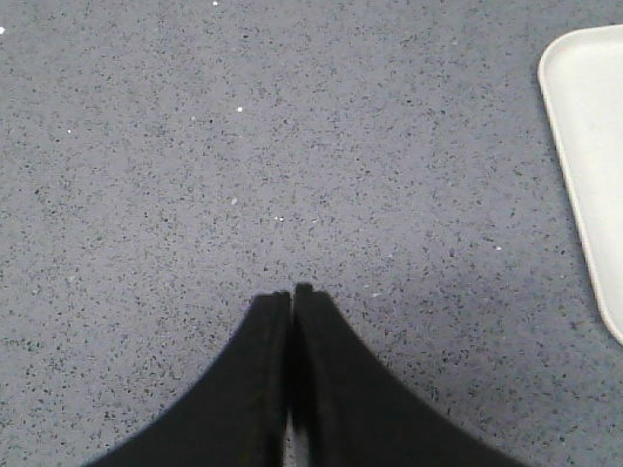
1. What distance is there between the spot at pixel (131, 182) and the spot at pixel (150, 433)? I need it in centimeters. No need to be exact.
36 cm
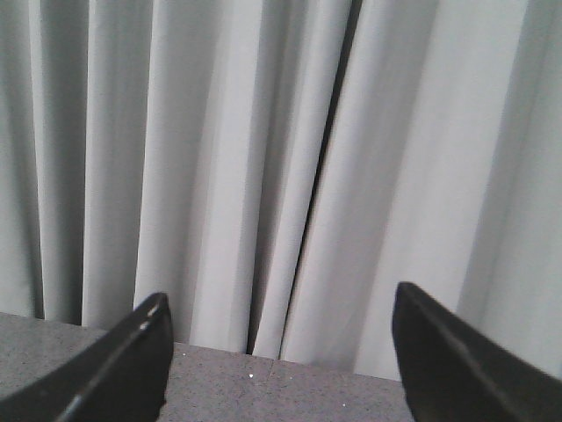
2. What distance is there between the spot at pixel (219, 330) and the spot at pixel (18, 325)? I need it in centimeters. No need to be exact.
31 cm
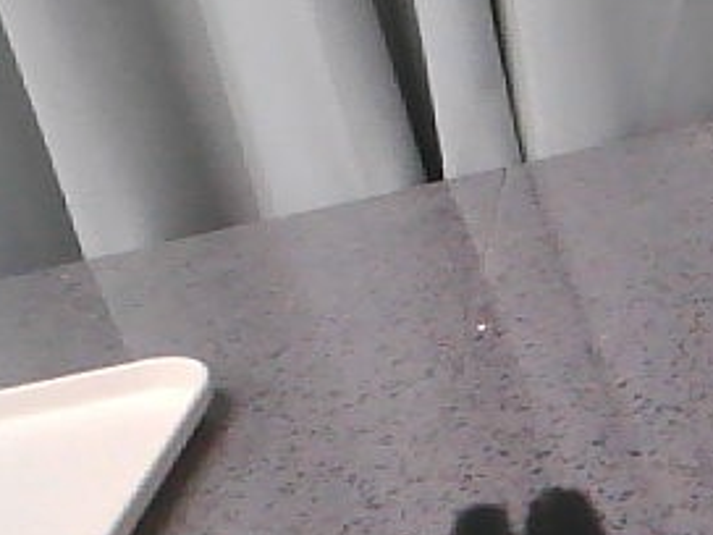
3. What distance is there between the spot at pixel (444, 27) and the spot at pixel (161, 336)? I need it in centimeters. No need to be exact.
21 cm
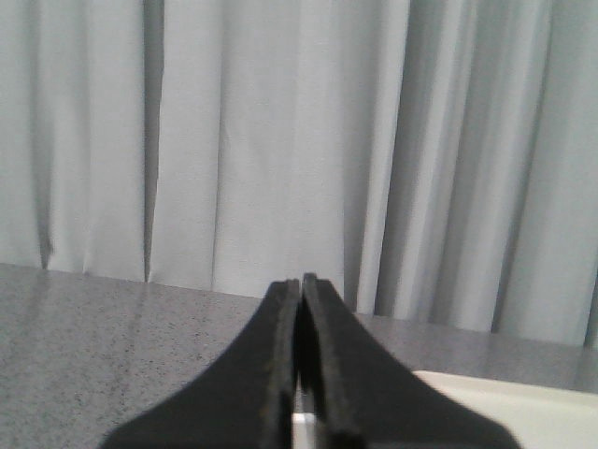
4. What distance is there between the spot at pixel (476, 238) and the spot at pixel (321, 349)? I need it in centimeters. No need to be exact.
64 cm
